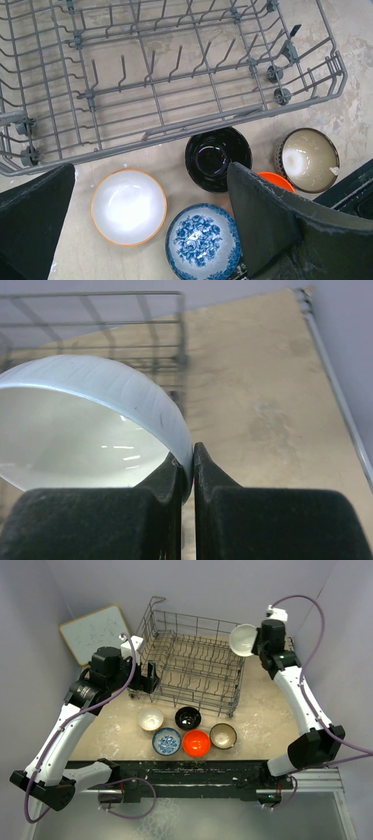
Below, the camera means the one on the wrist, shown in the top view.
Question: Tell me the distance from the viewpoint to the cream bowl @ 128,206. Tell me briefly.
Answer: The cream bowl @ 128,206 appears at a camera distance of 42.3 centimeters.

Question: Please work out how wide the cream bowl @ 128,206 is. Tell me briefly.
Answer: The cream bowl @ 128,206 is roughly 11.6 centimeters across.

